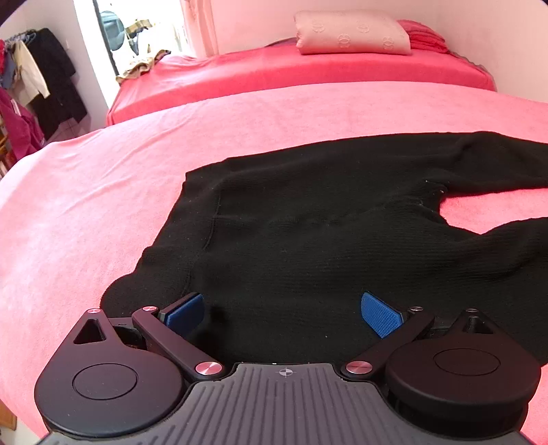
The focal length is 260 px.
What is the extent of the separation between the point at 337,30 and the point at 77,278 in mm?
1129

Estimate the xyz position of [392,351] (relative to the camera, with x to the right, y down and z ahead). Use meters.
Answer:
(0.035, 0.038, 0.069)

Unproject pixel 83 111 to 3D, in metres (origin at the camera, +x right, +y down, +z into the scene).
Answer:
(-1.602, -0.972, 1.411)

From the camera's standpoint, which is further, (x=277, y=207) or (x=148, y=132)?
(x=148, y=132)

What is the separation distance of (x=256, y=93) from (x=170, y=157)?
0.845 feet

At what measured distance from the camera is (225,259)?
200mm

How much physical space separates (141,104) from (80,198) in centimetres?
75.4

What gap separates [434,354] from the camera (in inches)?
2.30

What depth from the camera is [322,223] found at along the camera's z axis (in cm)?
21.0

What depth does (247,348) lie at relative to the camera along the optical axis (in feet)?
0.47

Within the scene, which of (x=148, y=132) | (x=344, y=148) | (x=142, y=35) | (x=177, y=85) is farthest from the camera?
(x=142, y=35)

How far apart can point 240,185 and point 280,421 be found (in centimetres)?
24.8

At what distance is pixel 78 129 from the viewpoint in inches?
57.05

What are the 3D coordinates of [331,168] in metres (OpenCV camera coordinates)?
(0.052, -0.068, 0.266)

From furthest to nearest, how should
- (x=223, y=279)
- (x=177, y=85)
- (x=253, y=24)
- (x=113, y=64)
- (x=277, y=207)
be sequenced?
1. (x=113, y=64)
2. (x=253, y=24)
3. (x=177, y=85)
4. (x=277, y=207)
5. (x=223, y=279)

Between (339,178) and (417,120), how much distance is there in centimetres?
22.8

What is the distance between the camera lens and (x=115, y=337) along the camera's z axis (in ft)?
0.23

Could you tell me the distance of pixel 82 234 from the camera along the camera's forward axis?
0.921 ft

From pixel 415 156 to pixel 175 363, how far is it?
28.9cm

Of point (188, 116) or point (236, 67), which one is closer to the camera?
point (188, 116)

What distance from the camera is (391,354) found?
0.212 feet

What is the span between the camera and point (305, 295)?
16.7 centimetres
